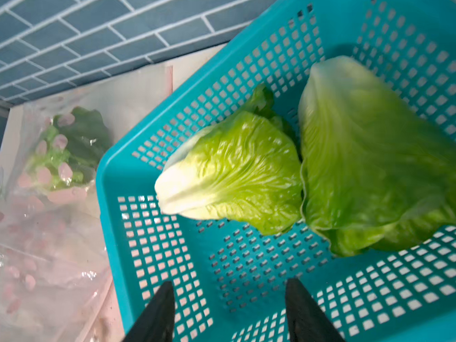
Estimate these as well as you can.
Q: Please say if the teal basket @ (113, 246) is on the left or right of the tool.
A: Left
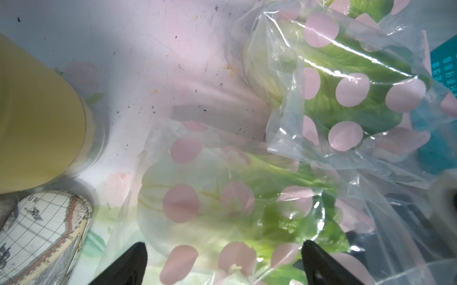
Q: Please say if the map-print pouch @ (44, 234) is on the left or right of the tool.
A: Left
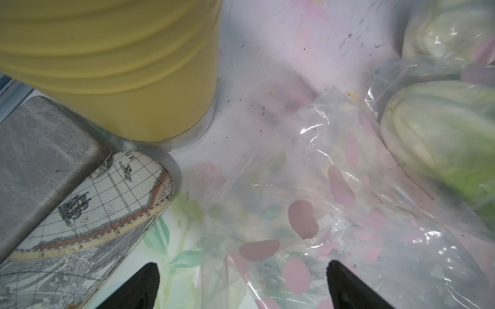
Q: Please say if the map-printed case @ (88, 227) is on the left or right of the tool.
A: Left
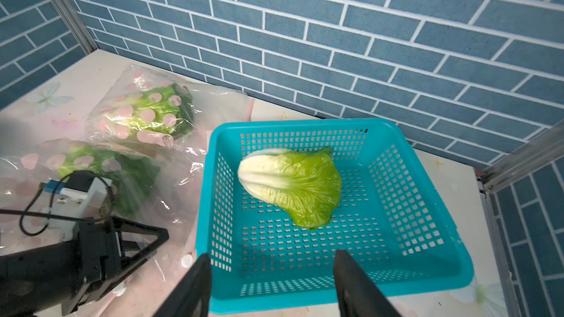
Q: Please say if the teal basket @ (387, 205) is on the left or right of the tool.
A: Right
